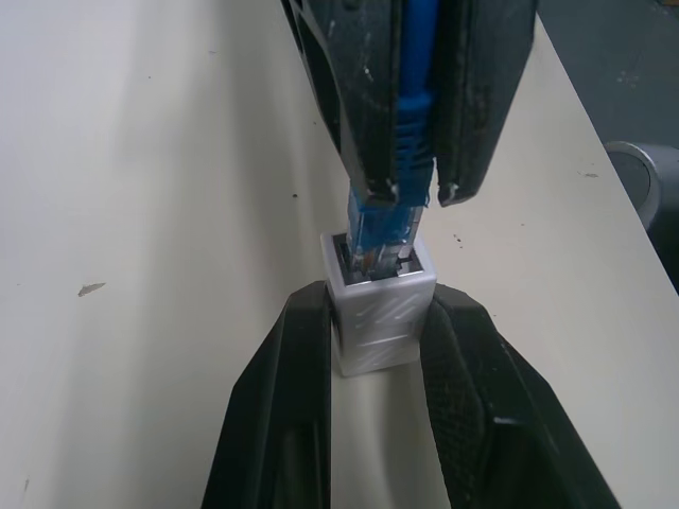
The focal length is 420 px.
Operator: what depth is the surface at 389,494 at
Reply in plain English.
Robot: It's about 8.9cm away.
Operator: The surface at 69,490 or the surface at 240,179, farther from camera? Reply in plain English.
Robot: The more distant is the surface at 240,179.
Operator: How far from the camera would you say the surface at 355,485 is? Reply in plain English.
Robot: About 9.0cm from the camera.
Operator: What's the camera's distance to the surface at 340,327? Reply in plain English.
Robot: About 8.6cm.
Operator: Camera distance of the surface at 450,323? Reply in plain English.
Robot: It's 7.4cm away.
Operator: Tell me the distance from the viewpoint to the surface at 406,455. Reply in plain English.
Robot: Roughly 9.3cm.
